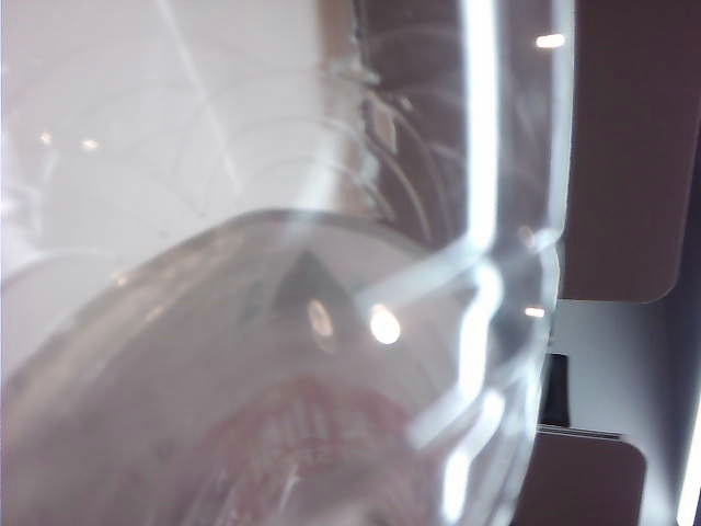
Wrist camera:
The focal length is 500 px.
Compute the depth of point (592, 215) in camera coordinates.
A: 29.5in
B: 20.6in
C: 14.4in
B

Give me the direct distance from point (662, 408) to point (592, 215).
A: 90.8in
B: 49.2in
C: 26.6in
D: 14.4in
B

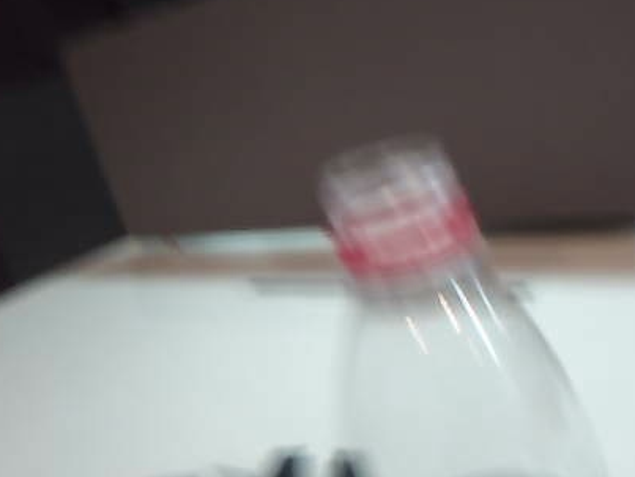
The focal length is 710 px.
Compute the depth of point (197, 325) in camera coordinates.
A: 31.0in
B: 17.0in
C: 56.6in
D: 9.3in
A

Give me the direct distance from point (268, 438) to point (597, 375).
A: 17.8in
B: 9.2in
B

